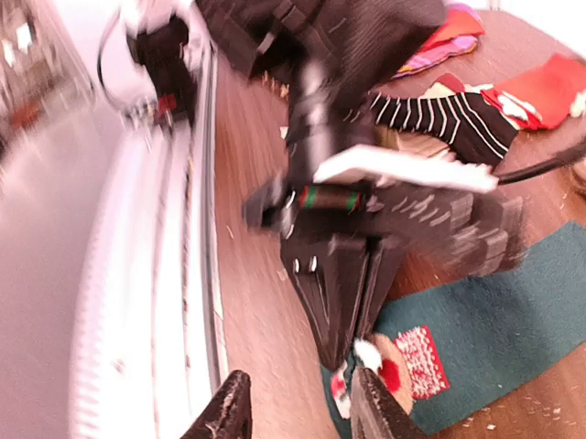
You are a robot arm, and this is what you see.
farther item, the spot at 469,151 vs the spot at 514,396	the spot at 469,151
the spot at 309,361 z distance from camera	182 mm
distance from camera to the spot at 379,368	161 mm
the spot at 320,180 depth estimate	147 mm
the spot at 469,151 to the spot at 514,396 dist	197 mm
